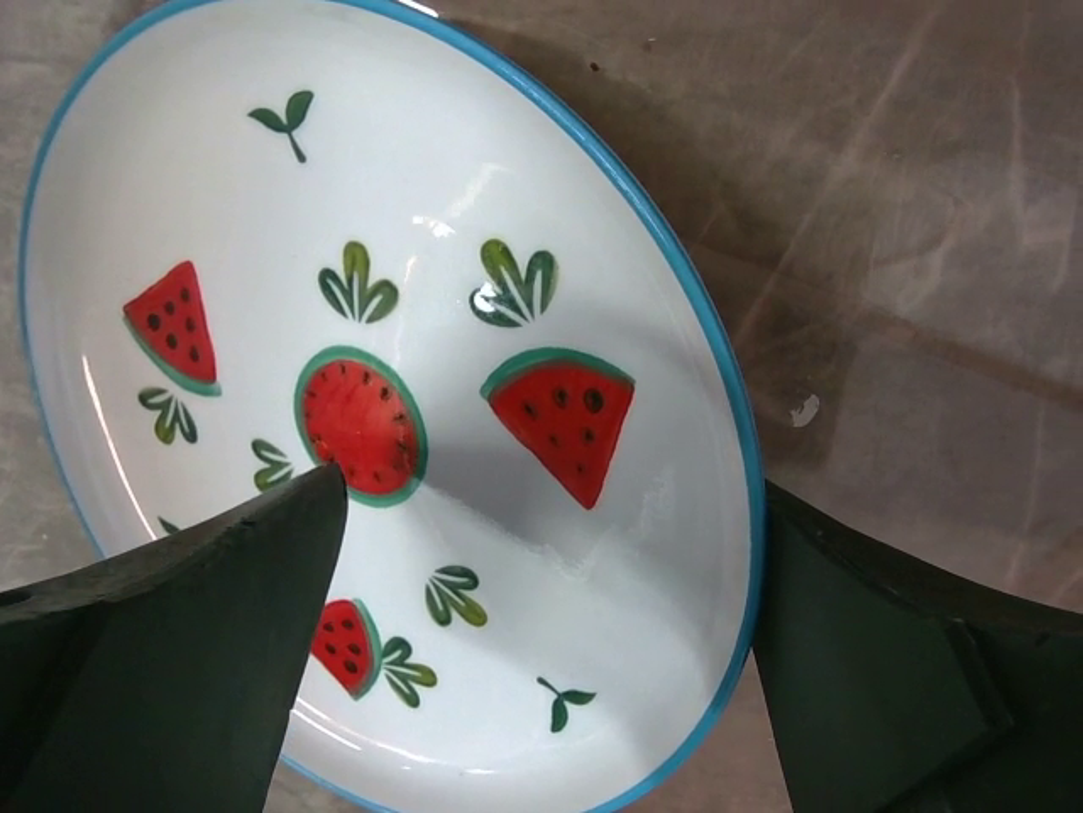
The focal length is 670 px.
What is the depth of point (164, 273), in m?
0.17
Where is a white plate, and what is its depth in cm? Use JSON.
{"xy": [550, 636], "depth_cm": 16.4}
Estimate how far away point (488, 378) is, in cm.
15.1
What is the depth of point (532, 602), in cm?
16.4
